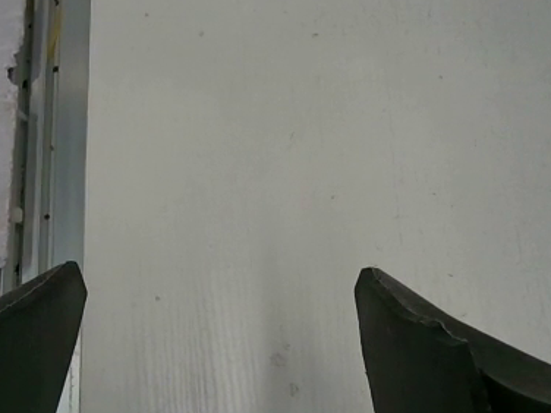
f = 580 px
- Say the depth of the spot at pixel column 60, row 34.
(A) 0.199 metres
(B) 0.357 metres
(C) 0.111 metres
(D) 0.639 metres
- B
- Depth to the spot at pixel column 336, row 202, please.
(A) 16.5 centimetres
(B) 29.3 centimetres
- B
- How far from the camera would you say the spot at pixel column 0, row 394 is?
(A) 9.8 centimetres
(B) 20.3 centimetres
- A
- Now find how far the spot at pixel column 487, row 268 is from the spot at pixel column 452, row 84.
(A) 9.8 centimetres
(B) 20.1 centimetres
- A
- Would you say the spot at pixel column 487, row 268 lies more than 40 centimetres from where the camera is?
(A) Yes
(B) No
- B
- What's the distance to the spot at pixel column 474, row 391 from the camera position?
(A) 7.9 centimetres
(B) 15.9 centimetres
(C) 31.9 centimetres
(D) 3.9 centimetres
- A
